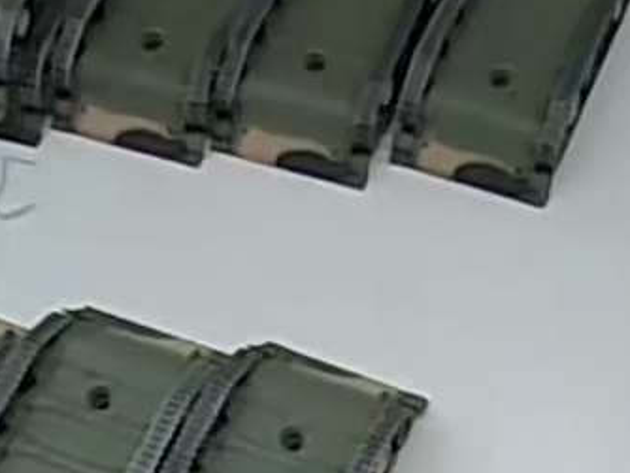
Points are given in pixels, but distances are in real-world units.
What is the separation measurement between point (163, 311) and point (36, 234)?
0.042m

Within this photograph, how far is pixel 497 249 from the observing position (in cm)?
33.4

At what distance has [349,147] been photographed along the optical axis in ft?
1.142

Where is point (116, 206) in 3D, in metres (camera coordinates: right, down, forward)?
(-0.051, -0.007, 0.354)

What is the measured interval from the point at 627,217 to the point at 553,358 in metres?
0.045

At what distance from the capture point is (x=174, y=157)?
0.359m

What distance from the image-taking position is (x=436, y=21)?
1.156 ft

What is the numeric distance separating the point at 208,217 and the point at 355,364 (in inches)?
2.28

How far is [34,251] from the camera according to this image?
13.75 inches

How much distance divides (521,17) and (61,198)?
0.425ft

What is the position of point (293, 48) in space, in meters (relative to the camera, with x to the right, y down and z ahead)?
(-0.005, -0.049, 0.359)

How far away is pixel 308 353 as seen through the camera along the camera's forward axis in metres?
0.324

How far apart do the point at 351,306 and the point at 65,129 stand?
0.311ft

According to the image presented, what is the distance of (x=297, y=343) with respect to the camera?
326 millimetres

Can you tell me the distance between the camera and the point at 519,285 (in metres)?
0.327

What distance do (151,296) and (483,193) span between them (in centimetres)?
8.8

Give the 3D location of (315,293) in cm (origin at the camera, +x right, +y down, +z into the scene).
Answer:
(0.0, 1.4, 33.5)

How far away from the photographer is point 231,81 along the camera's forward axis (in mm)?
355
